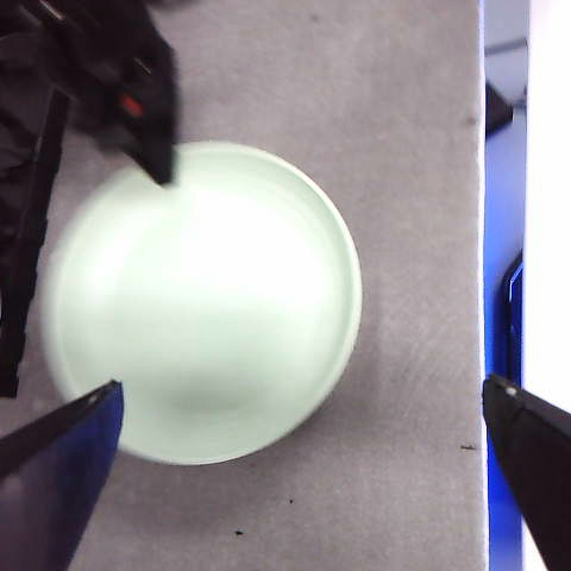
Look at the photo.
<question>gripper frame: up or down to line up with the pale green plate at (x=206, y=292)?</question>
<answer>down</answer>
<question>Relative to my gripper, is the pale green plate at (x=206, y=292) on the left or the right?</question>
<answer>left</answer>
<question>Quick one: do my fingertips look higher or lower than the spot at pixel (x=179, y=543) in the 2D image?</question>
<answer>higher</answer>
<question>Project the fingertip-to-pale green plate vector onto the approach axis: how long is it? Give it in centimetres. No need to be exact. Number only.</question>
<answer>23</answer>
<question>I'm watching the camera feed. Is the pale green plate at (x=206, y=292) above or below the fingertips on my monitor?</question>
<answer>above</answer>
